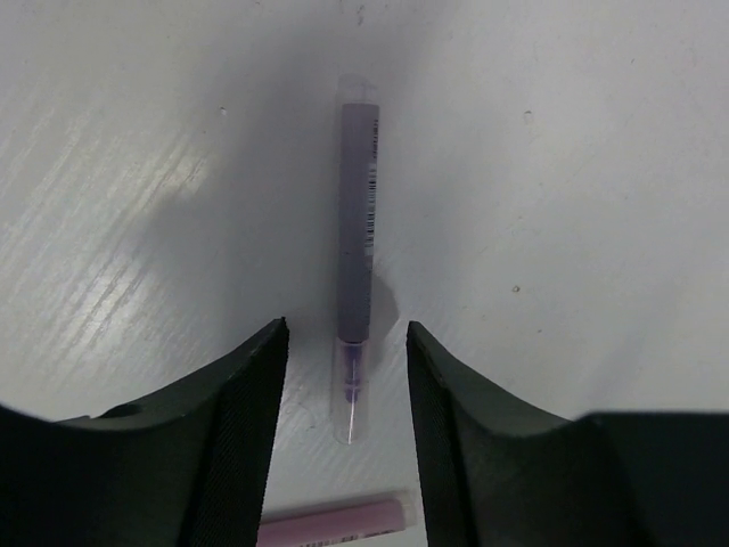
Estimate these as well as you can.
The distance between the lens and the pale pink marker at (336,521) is seventeen centimetres.
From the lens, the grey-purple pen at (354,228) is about fifteen centimetres away.
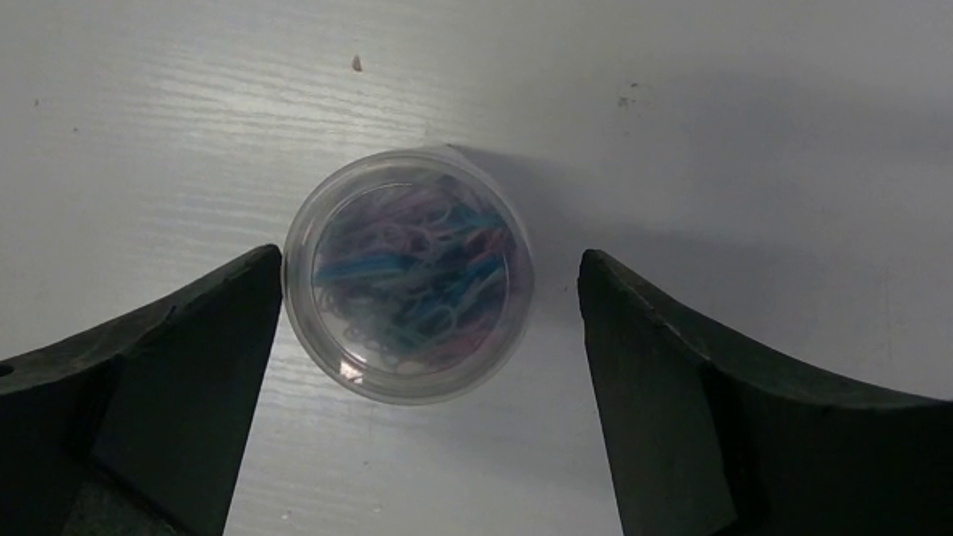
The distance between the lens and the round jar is fourteen centimetres.
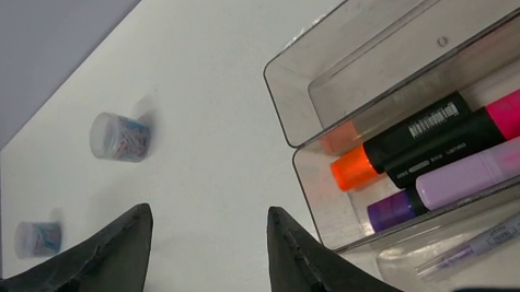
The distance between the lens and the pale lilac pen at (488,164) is twenty-five centimetres.
